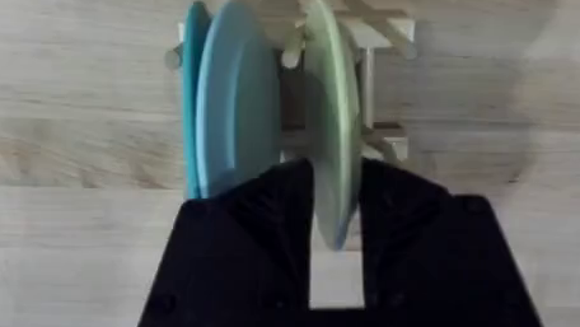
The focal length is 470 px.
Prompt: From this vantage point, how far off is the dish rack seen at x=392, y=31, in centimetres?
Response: 24.8 cm, roughly.

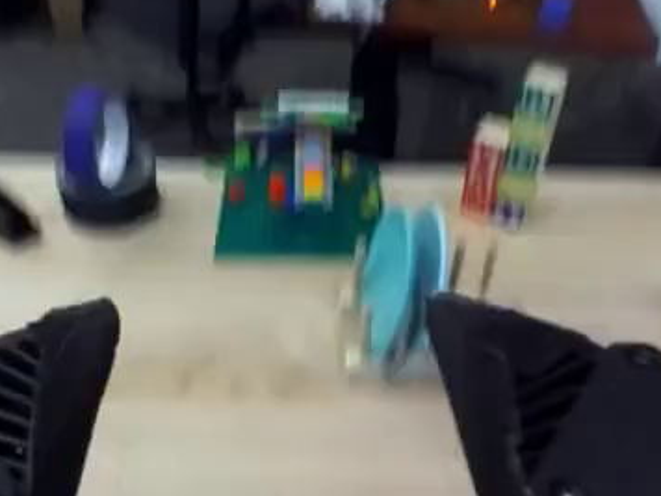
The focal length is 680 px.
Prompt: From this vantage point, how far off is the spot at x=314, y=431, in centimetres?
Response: 46.8 cm, roughly.

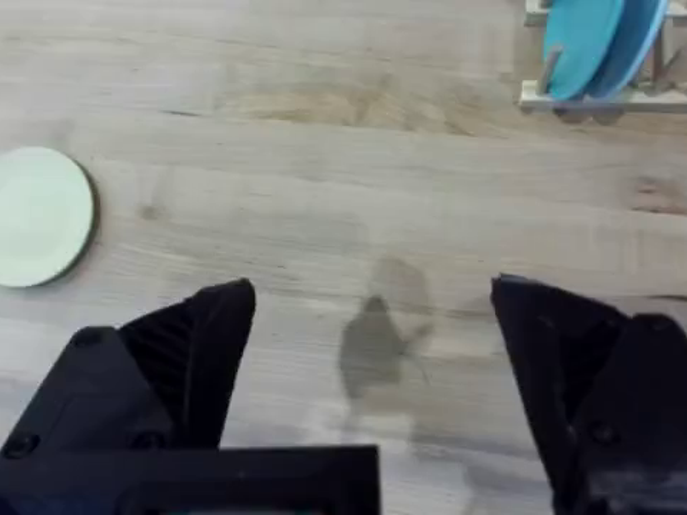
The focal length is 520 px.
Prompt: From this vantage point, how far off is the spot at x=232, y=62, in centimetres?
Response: 43.1 cm, roughly.

